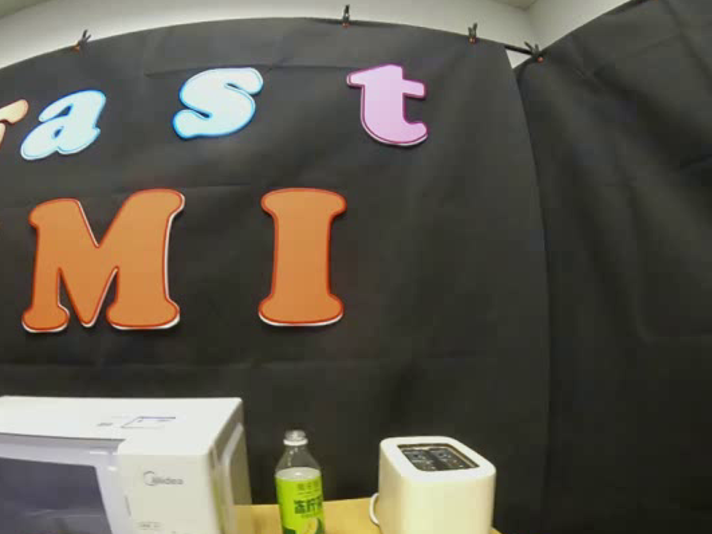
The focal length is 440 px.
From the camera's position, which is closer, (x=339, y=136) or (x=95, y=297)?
(x=95, y=297)

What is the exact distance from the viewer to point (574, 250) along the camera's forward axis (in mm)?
893

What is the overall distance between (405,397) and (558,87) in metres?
1.01

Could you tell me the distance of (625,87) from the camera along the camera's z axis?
79.7cm

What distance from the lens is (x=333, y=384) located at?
0.77m

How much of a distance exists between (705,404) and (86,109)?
1.45 meters

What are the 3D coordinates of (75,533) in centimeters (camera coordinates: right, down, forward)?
(-38.7, 36.2, 37.2)

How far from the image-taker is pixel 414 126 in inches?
37.96

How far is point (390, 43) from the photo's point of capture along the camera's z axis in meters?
1.03

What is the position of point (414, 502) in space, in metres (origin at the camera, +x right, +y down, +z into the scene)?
(0.065, 0.295, 0.408)

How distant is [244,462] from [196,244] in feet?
1.57

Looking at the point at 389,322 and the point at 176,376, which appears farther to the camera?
the point at 389,322

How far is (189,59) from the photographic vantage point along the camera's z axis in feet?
2.96

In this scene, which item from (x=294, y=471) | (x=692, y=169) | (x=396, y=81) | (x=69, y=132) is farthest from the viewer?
(x=396, y=81)

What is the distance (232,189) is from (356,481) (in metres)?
0.70

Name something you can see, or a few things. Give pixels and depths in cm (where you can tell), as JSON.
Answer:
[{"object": "white toaster", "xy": [436, 502], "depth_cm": 40.2}, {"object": "green-labelled bottle", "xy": [299, 513], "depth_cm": 46.1}, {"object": "white microwave", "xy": [98, 476]}]

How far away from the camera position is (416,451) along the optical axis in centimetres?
52.7

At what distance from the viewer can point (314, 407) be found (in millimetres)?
757
